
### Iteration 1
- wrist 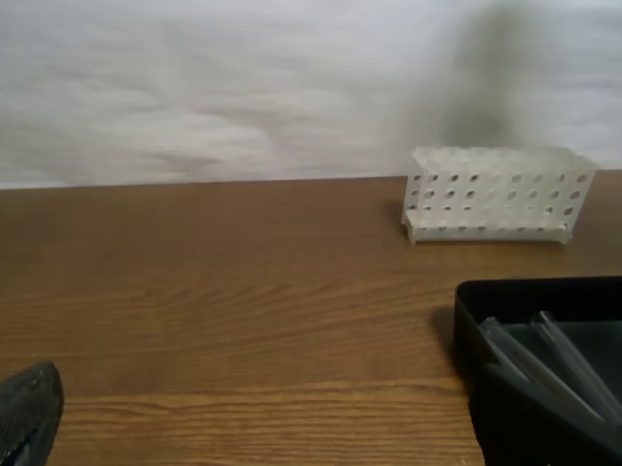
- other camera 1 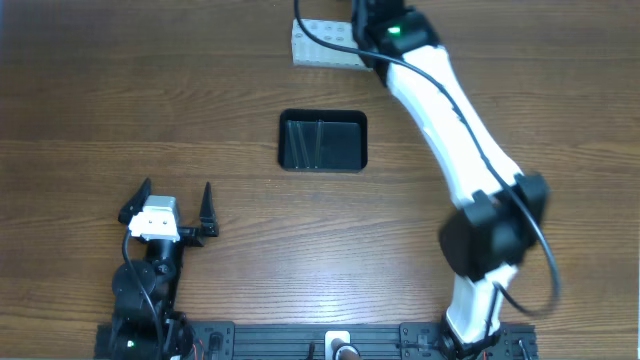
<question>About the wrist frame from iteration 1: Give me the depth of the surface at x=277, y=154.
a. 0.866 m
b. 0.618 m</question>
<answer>b</answer>
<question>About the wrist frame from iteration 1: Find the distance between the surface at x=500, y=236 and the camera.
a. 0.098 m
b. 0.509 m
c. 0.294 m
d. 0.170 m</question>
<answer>b</answer>

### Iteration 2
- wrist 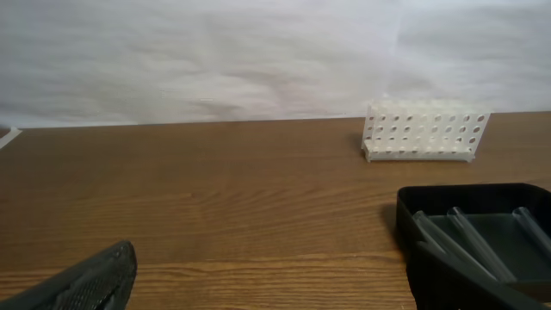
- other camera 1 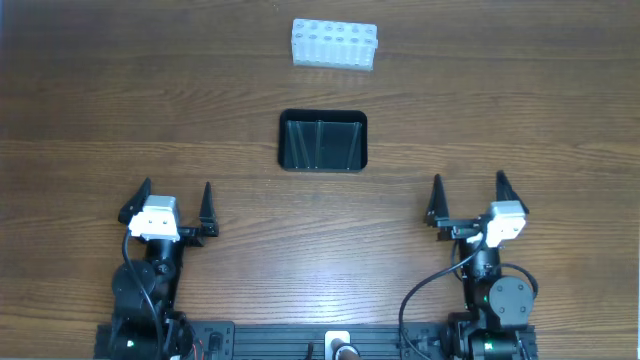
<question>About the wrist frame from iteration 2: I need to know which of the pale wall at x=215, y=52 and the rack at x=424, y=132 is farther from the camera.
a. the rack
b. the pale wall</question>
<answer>b</answer>
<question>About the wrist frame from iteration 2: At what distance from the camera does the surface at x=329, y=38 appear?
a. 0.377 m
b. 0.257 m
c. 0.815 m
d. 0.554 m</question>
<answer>d</answer>
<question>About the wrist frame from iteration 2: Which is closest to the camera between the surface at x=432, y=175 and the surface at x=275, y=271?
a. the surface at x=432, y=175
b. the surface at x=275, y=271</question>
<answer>b</answer>
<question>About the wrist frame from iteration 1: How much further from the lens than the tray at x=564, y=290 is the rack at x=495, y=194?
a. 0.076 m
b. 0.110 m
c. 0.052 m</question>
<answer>b</answer>
